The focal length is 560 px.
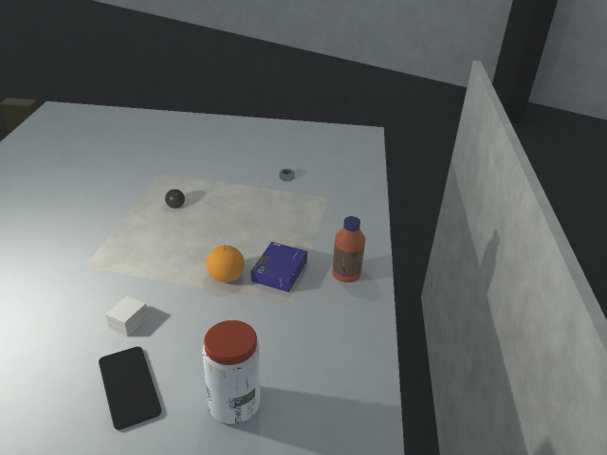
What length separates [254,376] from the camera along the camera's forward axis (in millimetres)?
774

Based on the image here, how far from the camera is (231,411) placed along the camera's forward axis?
31.10 inches

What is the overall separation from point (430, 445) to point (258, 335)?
0.824 m

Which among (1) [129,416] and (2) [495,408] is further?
(2) [495,408]

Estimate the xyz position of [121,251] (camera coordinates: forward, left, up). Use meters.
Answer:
(1.120, 0.361, -0.048)

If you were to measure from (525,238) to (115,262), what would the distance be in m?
0.767

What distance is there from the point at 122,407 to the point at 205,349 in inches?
7.10

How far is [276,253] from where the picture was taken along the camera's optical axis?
1088 mm

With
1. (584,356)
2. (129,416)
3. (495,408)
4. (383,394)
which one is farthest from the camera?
(495,408)

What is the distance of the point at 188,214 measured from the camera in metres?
1.231

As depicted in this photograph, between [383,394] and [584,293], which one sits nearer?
[584,293]

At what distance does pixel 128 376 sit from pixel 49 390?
11.5 centimetres

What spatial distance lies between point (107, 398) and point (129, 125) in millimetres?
930

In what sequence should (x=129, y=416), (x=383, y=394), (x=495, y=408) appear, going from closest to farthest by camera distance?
(x=129, y=416)
(x=383, y=394)
(x=495, y=408)

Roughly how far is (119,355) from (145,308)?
0.095 metres

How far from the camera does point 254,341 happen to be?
0.753m

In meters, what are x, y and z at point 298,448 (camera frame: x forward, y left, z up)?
(0.785, 0.007, -0.310)

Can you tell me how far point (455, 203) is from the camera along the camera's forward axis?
1569 millimetres

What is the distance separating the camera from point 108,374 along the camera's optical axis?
0.866 meters

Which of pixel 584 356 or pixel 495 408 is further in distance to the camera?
pixel 495 408

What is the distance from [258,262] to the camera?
3.494 ft

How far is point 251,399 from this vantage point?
0.795 meters

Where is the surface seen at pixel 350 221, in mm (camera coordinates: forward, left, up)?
(1018, -85, 11)
